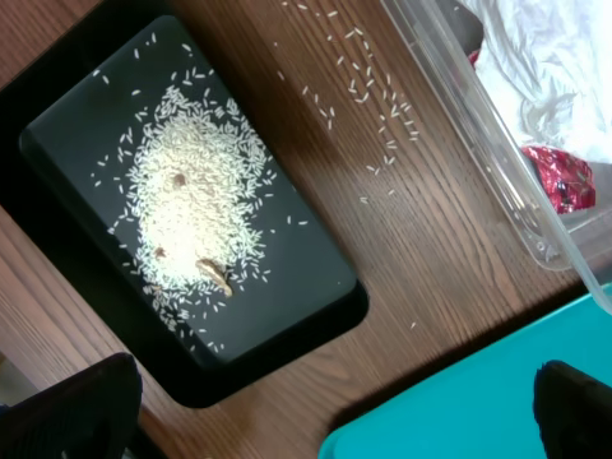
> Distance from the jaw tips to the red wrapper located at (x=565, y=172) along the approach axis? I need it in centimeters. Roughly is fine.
about 20 centimeters
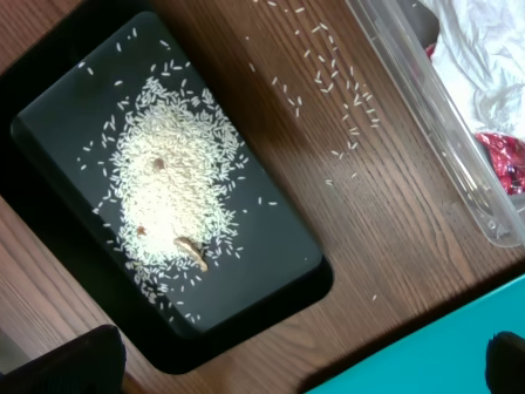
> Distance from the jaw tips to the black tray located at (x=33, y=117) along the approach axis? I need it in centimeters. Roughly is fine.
about 24 centimeters
